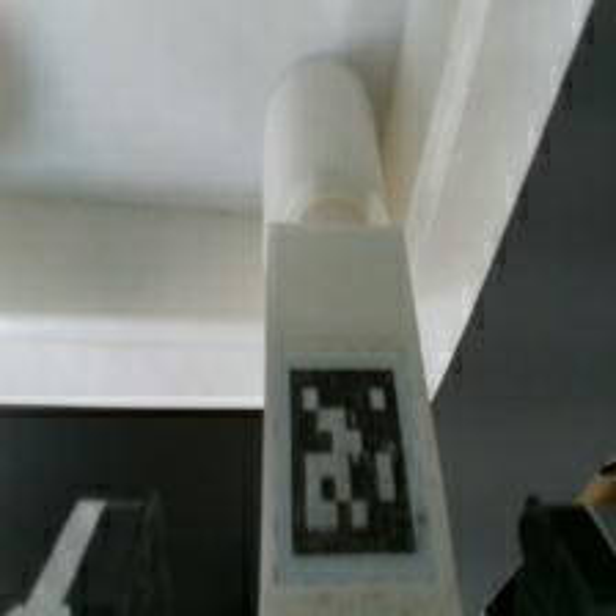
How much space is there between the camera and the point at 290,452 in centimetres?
7.8

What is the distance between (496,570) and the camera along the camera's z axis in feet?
1.085

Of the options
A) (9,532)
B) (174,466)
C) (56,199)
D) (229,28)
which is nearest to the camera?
(229,28)

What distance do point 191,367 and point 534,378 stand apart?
0.157 meters

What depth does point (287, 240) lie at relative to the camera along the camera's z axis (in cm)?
9.4

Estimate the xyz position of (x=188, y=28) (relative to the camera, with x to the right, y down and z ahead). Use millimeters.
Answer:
(-31, -39, 110)

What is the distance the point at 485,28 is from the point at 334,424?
53mm

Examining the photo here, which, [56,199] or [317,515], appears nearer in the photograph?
[317,515]

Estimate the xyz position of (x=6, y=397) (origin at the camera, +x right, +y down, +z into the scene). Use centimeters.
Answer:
(-9.6, 1.7, 13.7)

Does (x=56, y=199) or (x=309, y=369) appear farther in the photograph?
(x=56, y=199)

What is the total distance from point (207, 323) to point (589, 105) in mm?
120

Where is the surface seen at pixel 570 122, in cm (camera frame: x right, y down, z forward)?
(8.0, -3.1, 13.4)

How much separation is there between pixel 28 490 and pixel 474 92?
236 millimetres

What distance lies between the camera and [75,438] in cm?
20.0

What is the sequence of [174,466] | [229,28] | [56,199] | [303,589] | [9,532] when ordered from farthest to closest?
[9,532] → [174,466] → [56,199] → [229,28] → [303,589]

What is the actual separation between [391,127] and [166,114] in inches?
2.48

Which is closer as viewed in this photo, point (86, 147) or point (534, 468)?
point (86, 147)

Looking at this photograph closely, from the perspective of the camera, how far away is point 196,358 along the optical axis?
0.133m

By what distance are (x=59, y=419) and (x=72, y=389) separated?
0.067m

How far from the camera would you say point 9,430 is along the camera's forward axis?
19.3 cm

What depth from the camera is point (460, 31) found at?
0.283ft

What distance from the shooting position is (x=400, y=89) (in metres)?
0.116

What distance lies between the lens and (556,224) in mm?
156
